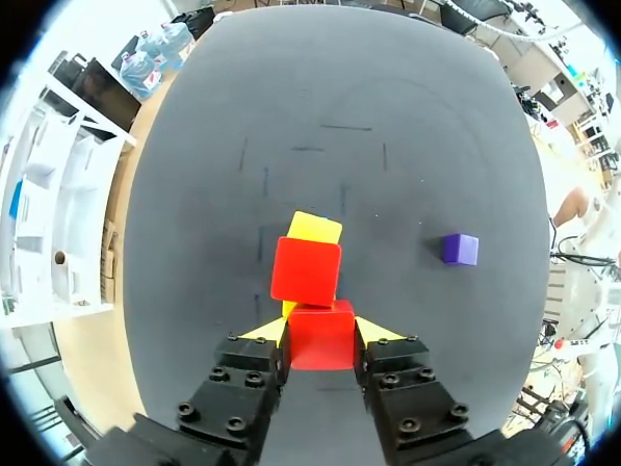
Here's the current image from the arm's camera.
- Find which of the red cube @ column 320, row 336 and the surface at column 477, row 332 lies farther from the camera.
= surface at column 477, row 332
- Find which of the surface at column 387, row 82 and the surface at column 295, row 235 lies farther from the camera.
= surface at column 387, row 82
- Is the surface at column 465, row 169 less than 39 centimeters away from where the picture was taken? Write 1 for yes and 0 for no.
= 1
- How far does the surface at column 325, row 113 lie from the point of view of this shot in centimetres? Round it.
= 24
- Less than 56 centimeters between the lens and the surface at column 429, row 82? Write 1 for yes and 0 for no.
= 1
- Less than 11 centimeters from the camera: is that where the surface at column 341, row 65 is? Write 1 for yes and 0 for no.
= 0
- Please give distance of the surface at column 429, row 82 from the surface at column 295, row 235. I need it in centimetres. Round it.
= 32
